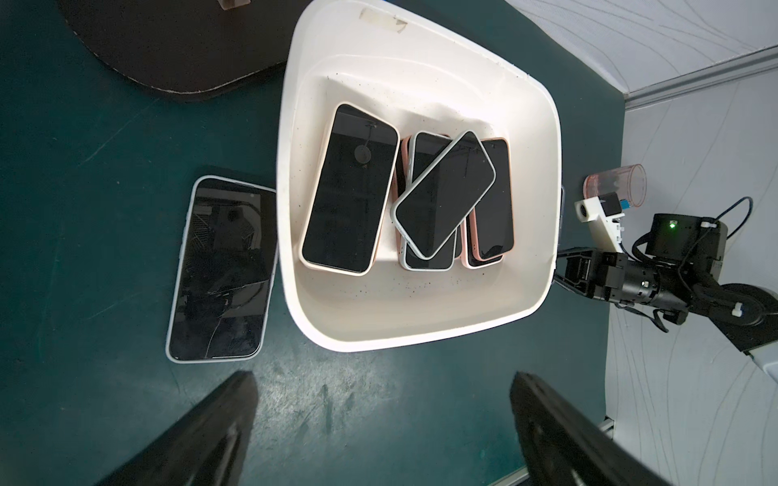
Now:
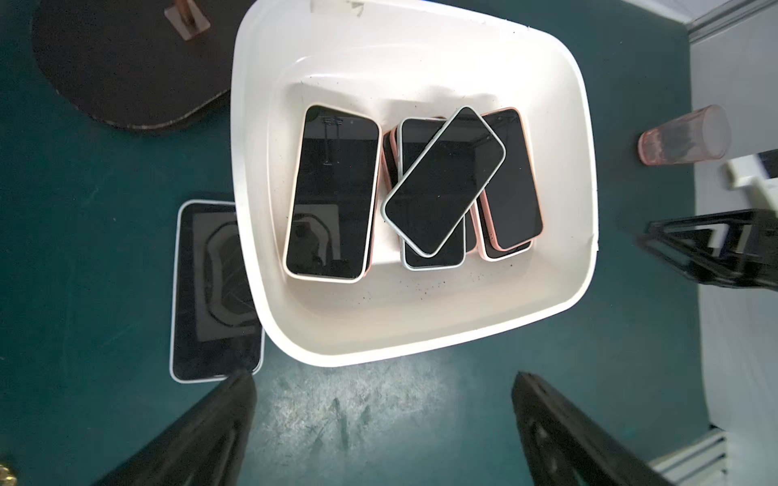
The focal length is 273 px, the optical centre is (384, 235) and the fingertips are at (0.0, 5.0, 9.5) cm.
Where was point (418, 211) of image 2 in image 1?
[422, 217]
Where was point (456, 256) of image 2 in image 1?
[445, 261]
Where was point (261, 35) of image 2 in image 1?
[314, 29]
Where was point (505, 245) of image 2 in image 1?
[483, 256]
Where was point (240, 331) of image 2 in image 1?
[244, 312]
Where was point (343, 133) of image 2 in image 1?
[366, 135]
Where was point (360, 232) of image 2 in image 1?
[368, 229]
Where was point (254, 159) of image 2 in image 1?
[288, 145]
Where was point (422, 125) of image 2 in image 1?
[432, 139]
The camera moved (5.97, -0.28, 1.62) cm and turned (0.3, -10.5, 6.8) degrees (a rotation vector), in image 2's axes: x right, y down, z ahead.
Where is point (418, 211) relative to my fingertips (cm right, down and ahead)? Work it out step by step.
Same point in image 1: (422, 217)
Lens distortion: small
With the camera's turn undone = (422, 217) rotated by (-0.3, 10.5, -6.8) degrees = (472, 210)
Parallax in x = 472 - 418 = 54 px
Pixels from centre = 472 - 384 = 88 px
Depth = (focal length · move right - pixels from centre · move ahead) / parallax = (273 · 5.97 - 88 · 1.62) / 54 = (1629.81 - 142.56) / 54 = 1487.25 / 54 = 27.5 cm
Right of the camera ≈ 3.5 cm
Down from the camera ≈ -2.2 cm
From the fingertips = (right, down, depth) - fingertips = (3.5, -2.2, 27.5) - (0.0, 5.0, 9.5) = (3.5, -7.2, 18.0) cm
Between the fingers? no
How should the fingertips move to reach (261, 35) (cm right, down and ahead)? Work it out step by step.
Same point in image 1: (314, 29)
Lens distortion: small
With the camera's turn undone = (314, 29) rotated by (-0.3, 10.5, -6.8) degrees = (343, 45)
Parallax in x = 343 - 261 = 82 px
Pixels from centre = 343 - 384 = -41 px
Depth = (focal length · move right - pixels from centre · move ahead) / parallax = (273 · 5.97 - (-41) · 1.62) / 82 = (1629.81 - (-66.42)) / 82 = 1696.23 / 82 = 20.7 cm
Right of the camera ≈ -9.3 cm
Down from the camera ≈ -14.2 cm
From the fingertips = (right, down, depth) - fingertips = (-9.3, -14.2, 20.7) - (0.0, 5.0, 9.5) = (-9.3, -19.2, 11.2) cm
Between the fingers? no
